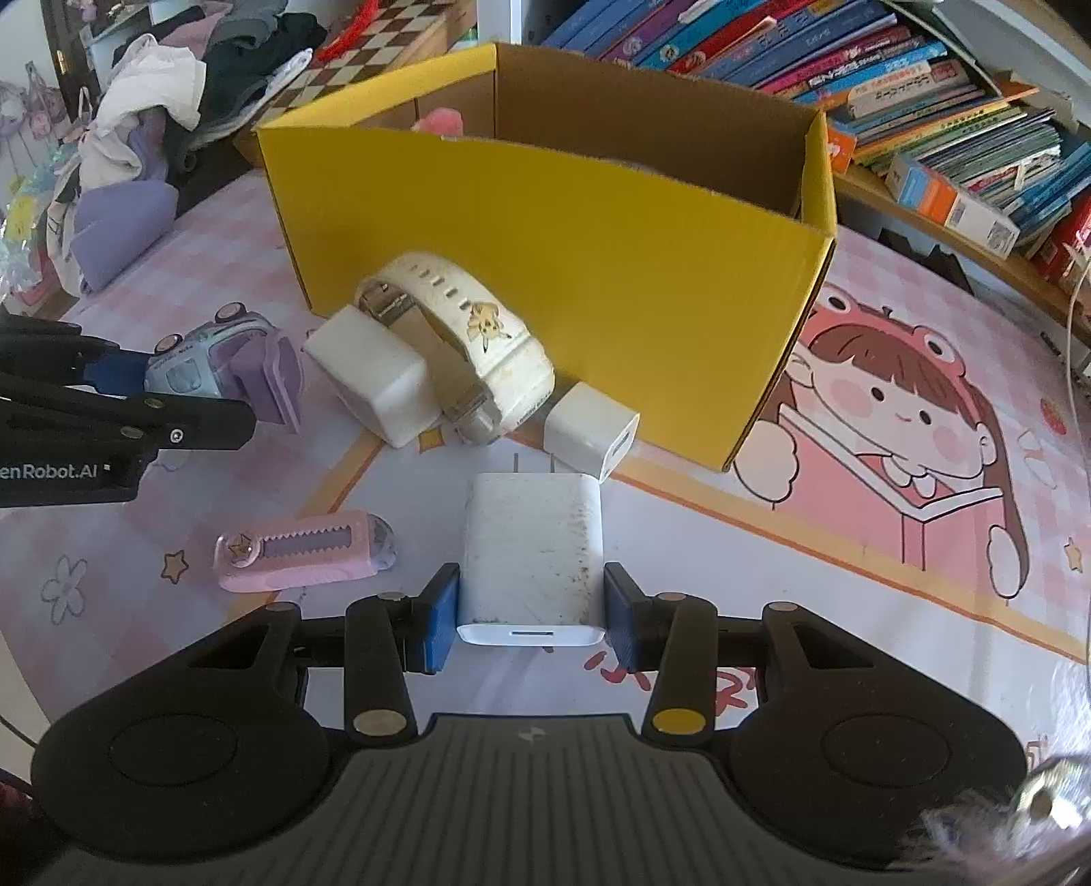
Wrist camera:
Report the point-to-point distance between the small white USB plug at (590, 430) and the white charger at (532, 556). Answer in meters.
0.07

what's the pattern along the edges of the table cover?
It has a pink and white checked pattern.

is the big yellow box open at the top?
Yes, the top of the yellow box is open.

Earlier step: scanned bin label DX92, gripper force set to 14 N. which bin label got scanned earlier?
DX92

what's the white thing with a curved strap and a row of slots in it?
It's a white wristwatch.

